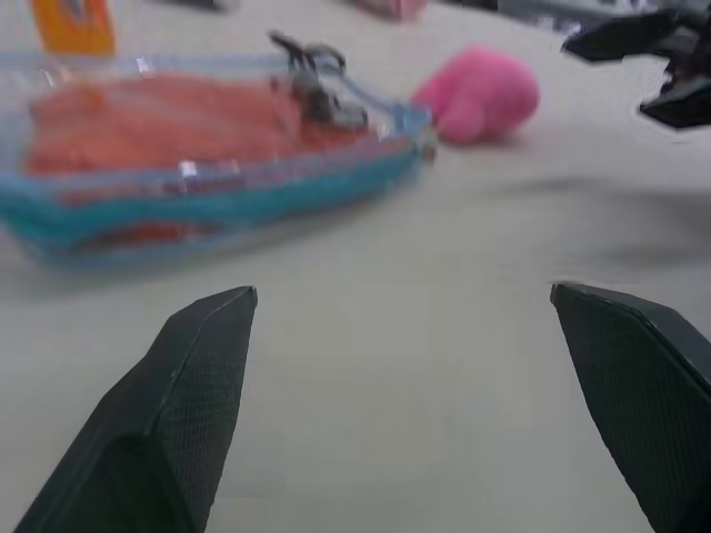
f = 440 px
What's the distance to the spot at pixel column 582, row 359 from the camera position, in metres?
0.091 metres
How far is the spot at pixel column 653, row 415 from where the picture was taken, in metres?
0.069 metres
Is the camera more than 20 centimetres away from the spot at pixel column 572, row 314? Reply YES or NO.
NO
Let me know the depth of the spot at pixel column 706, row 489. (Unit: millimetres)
59 millimetres
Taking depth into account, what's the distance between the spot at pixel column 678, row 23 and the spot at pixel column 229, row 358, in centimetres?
32.9 centimetres
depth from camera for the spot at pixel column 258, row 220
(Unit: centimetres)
21.4 centimetres
